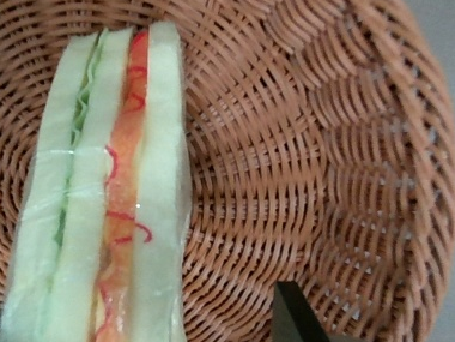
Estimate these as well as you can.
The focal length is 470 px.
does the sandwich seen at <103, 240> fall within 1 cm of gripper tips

No

